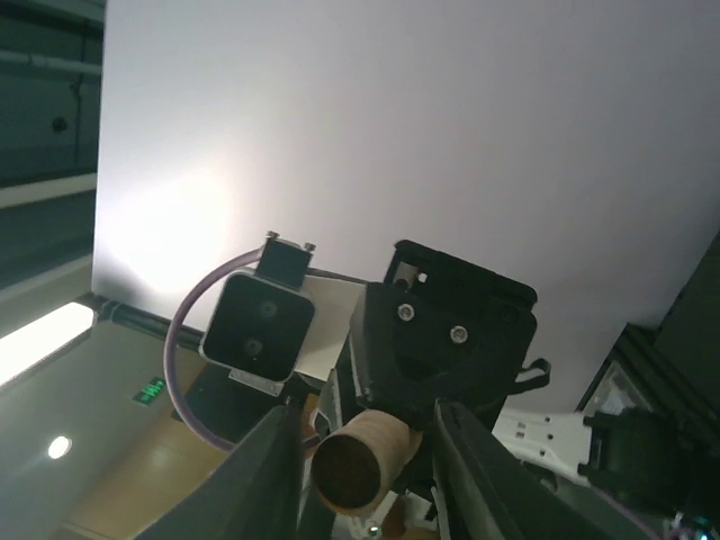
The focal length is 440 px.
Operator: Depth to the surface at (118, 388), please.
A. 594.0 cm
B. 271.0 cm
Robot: B. 271.0 cm
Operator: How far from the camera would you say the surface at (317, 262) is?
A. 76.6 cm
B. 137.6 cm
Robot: A. 76.6 cm
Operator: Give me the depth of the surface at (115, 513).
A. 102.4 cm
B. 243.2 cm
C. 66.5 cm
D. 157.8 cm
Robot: B. 243.2 cm
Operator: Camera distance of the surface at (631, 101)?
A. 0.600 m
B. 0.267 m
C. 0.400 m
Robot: A. 0.600 m
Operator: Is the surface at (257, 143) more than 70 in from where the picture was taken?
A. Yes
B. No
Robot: B. No
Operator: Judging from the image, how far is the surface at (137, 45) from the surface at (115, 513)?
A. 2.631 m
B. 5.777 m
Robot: A. 2.631 m
